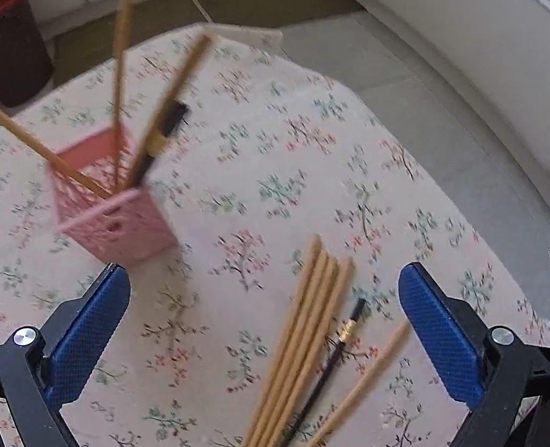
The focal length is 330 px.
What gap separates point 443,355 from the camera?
0.08 metres

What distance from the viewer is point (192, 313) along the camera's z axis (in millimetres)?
270

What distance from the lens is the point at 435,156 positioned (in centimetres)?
66.6

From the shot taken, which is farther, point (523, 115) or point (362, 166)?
point (523, 115)

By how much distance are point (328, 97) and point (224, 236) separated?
0.21 m

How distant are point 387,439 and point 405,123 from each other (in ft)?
2.16

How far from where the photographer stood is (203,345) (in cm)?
26.0

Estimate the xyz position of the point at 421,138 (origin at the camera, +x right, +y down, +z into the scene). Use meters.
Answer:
(0.333, -0.183, 0.684)

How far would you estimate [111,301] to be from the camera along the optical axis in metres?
0.10

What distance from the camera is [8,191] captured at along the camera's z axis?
0.998ft

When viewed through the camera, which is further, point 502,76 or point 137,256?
point 502,76

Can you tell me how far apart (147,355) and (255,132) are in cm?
24.9

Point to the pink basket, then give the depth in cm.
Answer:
[112,200], 19.7 cm

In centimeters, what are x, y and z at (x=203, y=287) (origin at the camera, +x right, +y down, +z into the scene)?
(-6.1, 5.6, 28.0)

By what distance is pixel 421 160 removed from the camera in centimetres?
65.9

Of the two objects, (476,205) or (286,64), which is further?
(476,205)

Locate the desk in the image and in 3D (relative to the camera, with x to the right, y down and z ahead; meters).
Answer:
[266, 157], at (-0.008, -0.067, 0.335)

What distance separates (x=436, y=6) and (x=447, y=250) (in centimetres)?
67.6

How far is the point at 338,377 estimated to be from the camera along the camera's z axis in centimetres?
25.2
